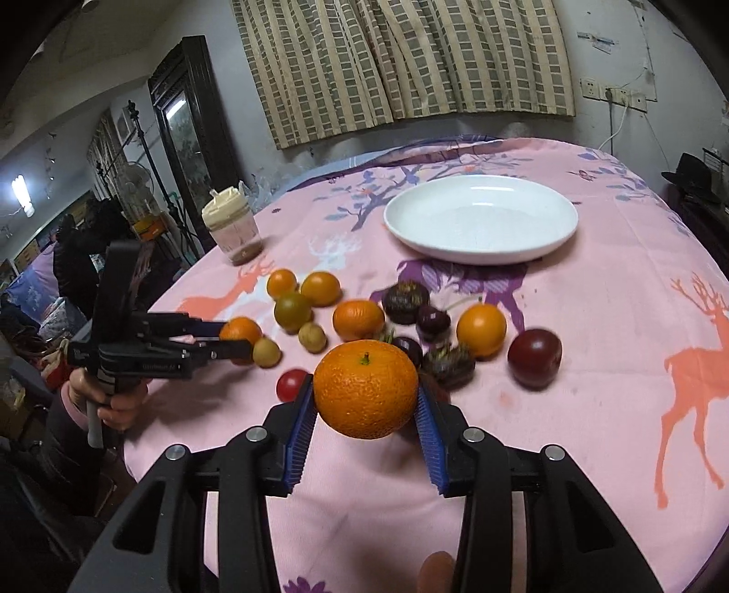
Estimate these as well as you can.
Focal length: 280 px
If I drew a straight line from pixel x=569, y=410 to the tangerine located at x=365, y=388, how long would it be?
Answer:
0.143 meters.
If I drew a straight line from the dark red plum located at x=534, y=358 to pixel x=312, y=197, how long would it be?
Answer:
0.590 meters.
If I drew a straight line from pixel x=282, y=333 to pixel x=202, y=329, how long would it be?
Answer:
0.089 meters.
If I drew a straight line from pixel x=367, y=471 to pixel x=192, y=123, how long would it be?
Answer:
1.919 meters.
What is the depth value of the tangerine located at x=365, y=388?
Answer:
0.101 meters.
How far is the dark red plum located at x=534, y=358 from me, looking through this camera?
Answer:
0.152 meters.
